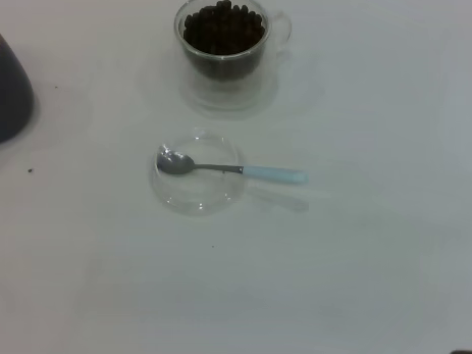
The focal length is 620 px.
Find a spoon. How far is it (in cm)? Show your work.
Pixel: (171, 162)
Edge pixels: (156, 157), (292, 183)
Span in the image = sqrt((292 - 156)**2 + (183 - 157)**2) = 138 px
True span ~ 12.5 cm
Distance from the camera = focal length * true span / span in the image = 620 * 12.5 / 138 = 56.2 cm
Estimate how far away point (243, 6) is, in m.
0.578
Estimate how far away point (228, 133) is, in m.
0.589
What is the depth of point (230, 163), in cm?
56.9
